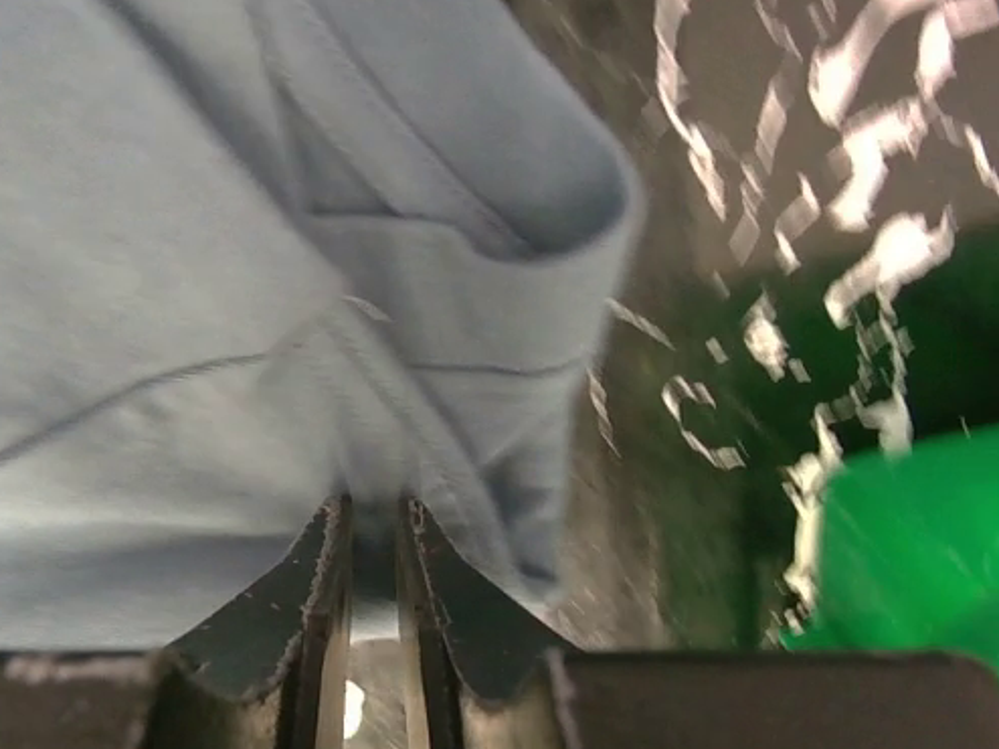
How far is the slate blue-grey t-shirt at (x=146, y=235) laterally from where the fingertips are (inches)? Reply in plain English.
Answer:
To line the gripper up with the slate blue-grey t-shirt, it needs to move 1.4 inches left.
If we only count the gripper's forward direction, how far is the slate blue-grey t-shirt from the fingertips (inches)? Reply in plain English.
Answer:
The fingertips would draw level with the slate blue-grey t-shirt after a forward move of 1.0 inches.
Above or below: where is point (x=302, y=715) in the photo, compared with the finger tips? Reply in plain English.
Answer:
In the photo, point (x=302, y=715) is below the finger tips.
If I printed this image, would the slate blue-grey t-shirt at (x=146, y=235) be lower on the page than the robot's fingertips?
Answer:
No.
